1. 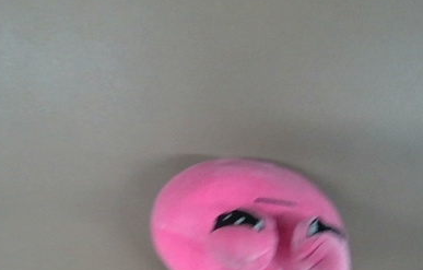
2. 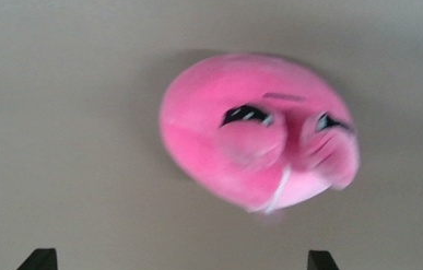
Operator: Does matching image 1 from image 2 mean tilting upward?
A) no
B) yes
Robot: B
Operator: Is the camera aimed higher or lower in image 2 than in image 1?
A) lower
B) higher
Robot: A
